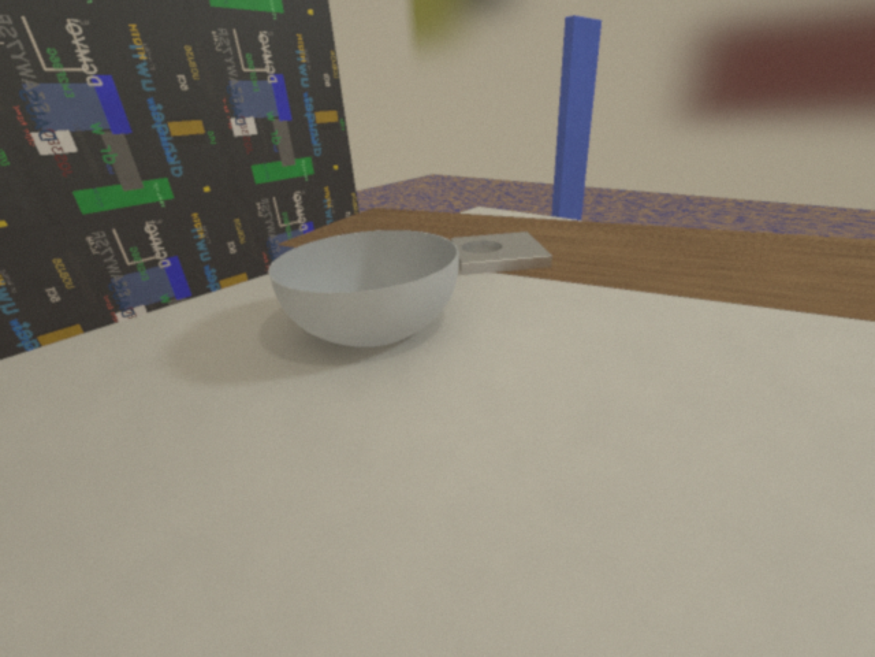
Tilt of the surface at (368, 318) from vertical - 12 degrees
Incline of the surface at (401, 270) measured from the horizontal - 59 degrees
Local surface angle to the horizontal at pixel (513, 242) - 0 degrees
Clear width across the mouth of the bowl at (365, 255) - 13.3 cm
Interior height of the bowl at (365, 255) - 5.2 cm
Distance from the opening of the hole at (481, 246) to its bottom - 0.5 cm
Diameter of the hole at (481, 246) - 4.4 cm
